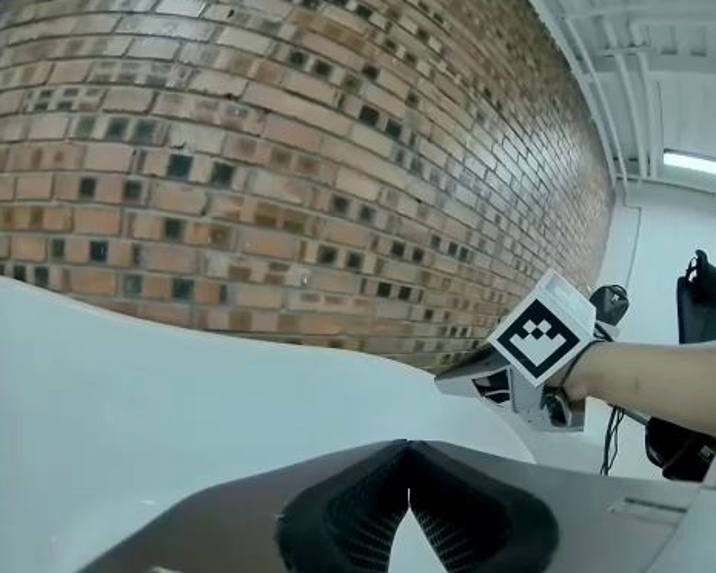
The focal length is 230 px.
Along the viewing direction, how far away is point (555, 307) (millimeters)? About 143 mm from the camera.
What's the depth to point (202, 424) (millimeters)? Close to 420 mm.
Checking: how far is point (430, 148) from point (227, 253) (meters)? The distance is about 0.583 m.
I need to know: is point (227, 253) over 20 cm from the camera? Yes
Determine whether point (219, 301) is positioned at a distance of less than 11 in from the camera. No
